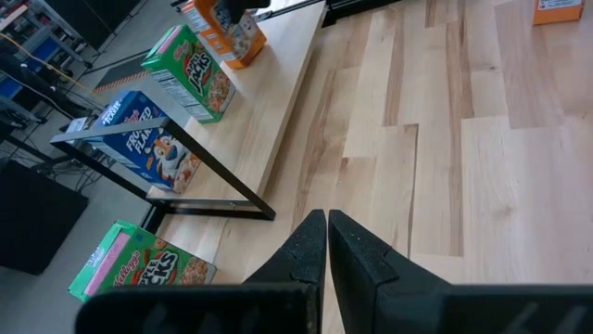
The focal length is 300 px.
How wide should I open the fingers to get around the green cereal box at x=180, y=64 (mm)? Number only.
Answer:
82
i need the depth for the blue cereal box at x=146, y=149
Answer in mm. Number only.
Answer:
350
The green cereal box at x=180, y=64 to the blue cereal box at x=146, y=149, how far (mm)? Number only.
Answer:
126
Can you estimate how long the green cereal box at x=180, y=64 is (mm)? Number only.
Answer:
125
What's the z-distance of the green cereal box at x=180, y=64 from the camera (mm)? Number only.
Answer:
395
